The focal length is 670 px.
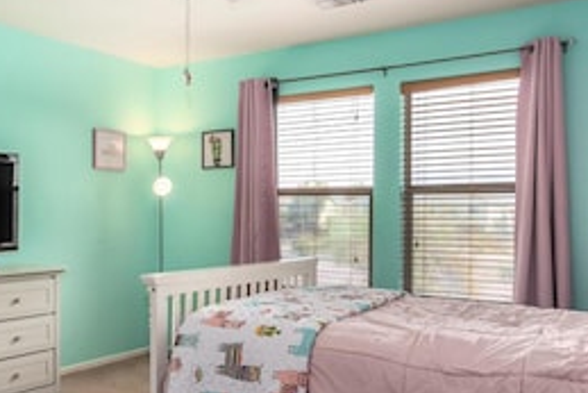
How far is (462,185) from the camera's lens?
15.0 feet

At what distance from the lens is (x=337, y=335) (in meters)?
2.43

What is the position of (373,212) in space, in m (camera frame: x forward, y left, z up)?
(4.82, -0.50, -0.11)

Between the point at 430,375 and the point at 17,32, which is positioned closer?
the point at 430,375

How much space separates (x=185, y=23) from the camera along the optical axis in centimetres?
437

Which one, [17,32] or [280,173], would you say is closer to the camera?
[17,32]

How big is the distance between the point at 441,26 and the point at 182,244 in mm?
2562

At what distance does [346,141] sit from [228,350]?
2716 millimetres

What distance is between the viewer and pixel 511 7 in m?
4.40

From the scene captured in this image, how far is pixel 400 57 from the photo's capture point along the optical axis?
476cm

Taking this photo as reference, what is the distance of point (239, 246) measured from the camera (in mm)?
5045

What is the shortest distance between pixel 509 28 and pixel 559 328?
2274 mm

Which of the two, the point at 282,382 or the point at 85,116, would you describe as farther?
the point at 85,116

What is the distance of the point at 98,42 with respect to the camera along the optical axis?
4708mm

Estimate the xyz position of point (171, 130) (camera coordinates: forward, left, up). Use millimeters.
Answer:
(5608, 1062, 563)

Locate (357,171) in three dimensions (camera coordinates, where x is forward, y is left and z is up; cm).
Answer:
(492, -40, 18)

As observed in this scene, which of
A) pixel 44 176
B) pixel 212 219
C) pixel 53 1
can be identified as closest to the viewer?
pixel 53 1

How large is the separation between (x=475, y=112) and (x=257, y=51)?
1.66 meters

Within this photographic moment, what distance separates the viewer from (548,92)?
4250 millimetres

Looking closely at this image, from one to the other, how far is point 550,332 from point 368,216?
2.27 m

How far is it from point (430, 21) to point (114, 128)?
240 centimetres

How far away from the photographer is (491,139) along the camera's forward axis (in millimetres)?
4523

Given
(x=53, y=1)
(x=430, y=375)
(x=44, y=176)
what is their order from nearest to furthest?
(x=430, y=375), (x=53, y=1), (x=44, y=176)
